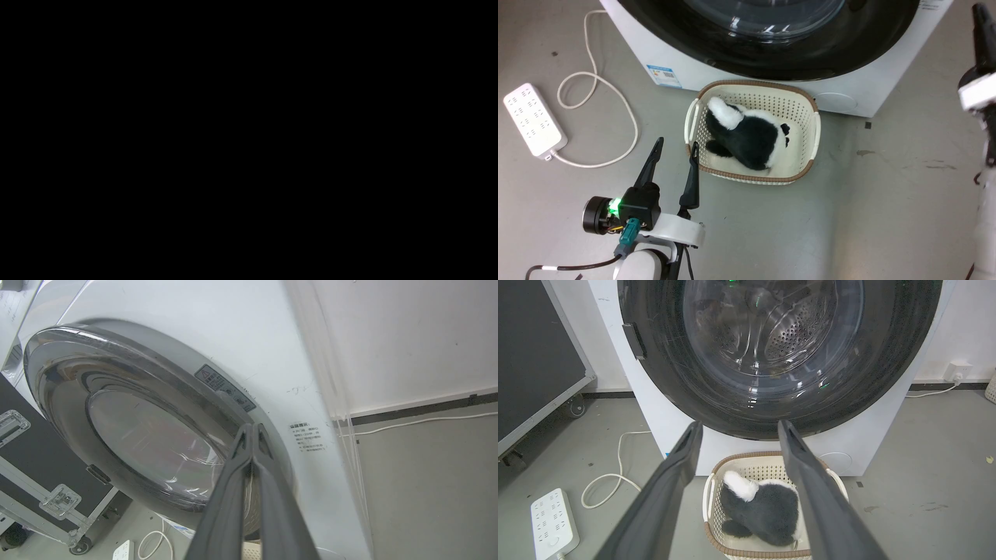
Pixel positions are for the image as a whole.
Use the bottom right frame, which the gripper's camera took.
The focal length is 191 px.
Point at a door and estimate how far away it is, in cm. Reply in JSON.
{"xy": [672, 381], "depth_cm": 37.3}
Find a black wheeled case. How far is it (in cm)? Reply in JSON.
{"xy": [537, 358], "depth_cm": 75.1}
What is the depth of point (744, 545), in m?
0.47
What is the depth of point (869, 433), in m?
0.47
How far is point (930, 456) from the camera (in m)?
0.66
